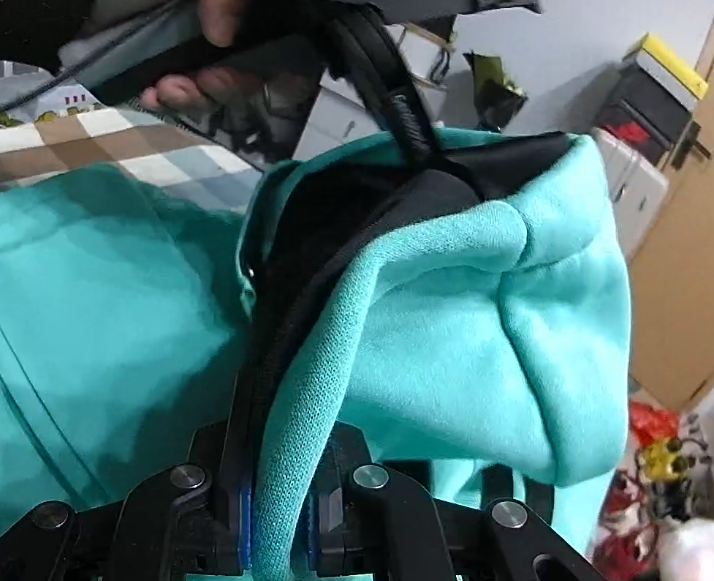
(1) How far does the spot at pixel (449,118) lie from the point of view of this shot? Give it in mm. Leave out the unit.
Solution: 1571
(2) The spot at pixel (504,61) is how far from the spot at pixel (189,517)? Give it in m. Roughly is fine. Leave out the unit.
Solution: 1.82
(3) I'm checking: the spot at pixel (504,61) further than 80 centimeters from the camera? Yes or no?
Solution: yes
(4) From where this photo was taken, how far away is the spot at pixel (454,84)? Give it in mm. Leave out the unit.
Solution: 1516
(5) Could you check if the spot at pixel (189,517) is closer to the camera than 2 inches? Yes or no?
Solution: no
